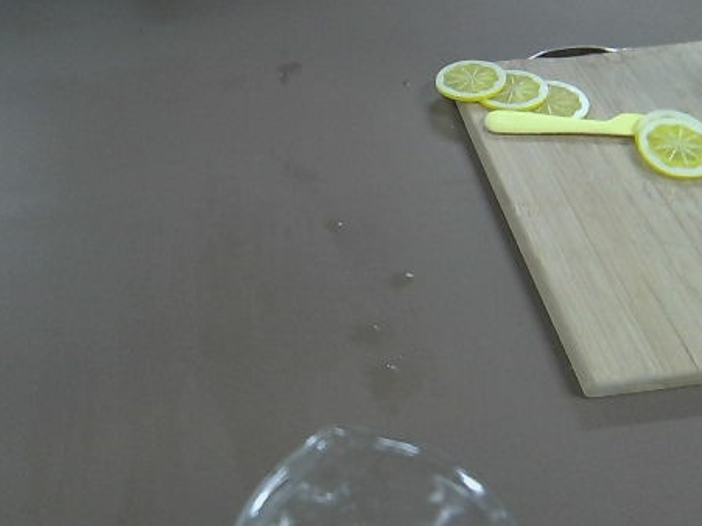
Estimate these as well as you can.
**Question:** Any idea how far the point at (341, 347) is from the point at (444, 299) (m)? Answer in JSON.
**Answer:** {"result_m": 0.079}

**Question:** i need the depth for the point at (49, 341)
Give it in m. Answer in JSON.
**Answer:** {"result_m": 0.456}

**Question:** In this image, is the point at (533, 352) over 0.9 metres away from the camera? Answer in JSON.
**Answer:** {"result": false}

**Question:** How far away from the viewer does the point at (341, 347) sit (m)? Answer in JSON.
**Answer:** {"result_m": 0.459}

**Question:** Looking at this photo, is the point at (444, 299) or the point at (643, 452) farther from where the picture was taken? Answer in JSON.
**Answer:** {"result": "point at (444, 299)"}

**Question:** What's the range from the camera to the point at (389, 438) (m)? Answer in JSON.
**Answer:** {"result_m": 0.418}

